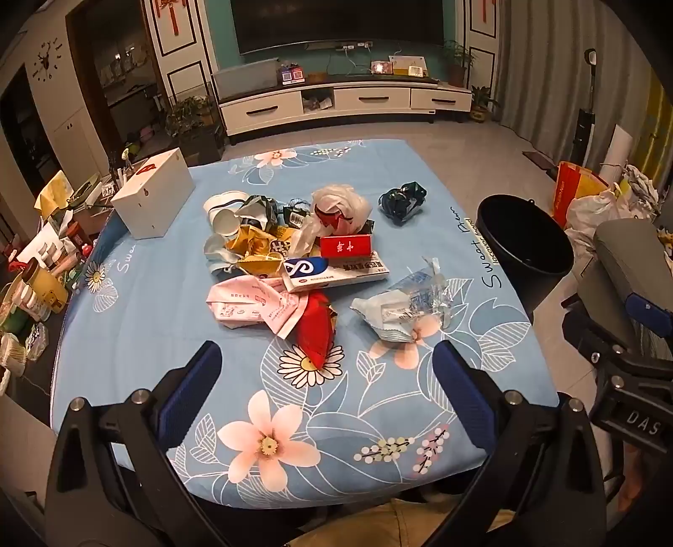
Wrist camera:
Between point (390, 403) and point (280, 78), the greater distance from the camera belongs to point (280, 78).
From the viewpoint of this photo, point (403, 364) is 0.3m away.
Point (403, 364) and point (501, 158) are 1.8m apart.
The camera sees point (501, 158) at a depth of 1.4m.
